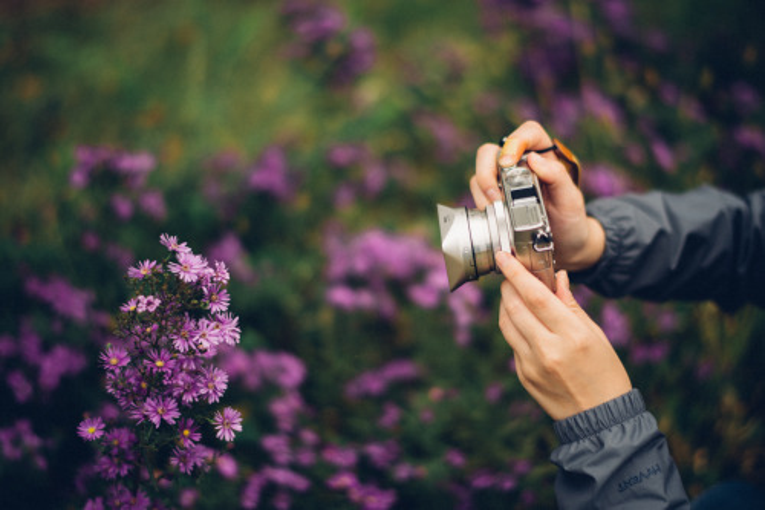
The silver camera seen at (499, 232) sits 25.0 inches from the camera.
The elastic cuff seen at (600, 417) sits 22.4 inches from the camera.
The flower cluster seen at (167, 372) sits 21.4 inches from the camera.
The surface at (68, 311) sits 34.0 inches from the camera.
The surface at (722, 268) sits 31.7 inches from the camera.
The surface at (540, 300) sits 22.4 inches from the camera.
